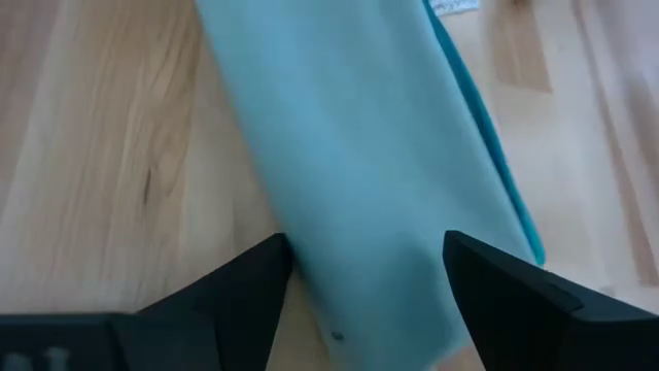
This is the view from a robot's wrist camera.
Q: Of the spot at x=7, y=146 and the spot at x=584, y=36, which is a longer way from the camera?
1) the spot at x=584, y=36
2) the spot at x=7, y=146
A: 1
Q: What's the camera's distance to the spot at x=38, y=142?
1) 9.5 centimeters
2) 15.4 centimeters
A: 1
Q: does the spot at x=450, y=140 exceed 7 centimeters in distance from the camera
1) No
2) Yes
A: 2
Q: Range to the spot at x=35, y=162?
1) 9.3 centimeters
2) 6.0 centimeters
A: 1
